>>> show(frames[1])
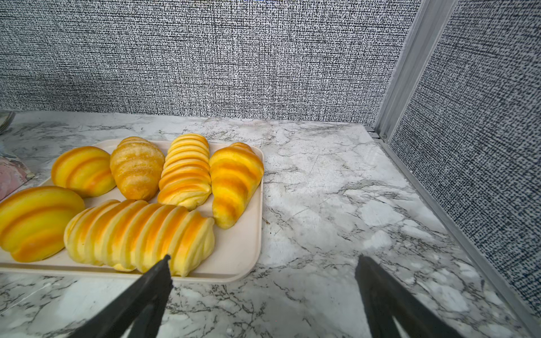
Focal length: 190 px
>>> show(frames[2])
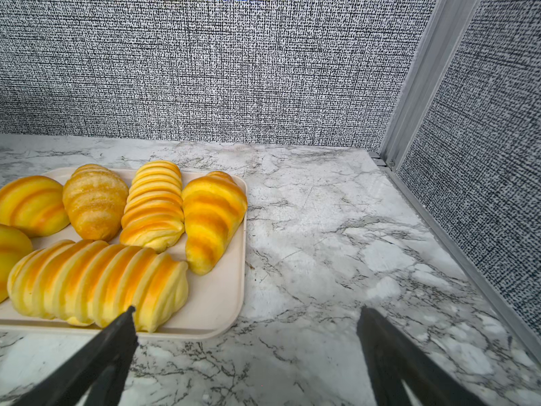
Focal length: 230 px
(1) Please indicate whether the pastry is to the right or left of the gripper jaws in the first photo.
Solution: Left.
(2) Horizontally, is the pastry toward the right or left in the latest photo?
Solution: Left.
